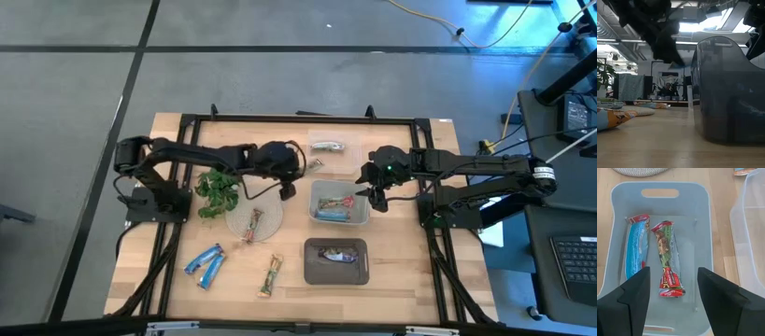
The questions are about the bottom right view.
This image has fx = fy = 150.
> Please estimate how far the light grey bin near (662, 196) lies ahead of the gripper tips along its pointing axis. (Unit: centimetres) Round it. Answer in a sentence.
The approach depth from the fingertips to the light grey bin near (662, 196) is about 19 centimetres.
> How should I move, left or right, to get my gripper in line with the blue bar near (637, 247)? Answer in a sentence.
The blue bar near (637, 247) is positioned to the gripper's left.
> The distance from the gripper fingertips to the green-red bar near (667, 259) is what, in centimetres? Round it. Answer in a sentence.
Distance from the claw tips to the green-red bar near (667, 259) is estimated at 12 centimetres.
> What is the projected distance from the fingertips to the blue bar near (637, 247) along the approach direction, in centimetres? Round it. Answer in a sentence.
Along the gripper's pointing direction, the blue bar near (637, 247) lies ahead of the fingertips by 13 centimetres.
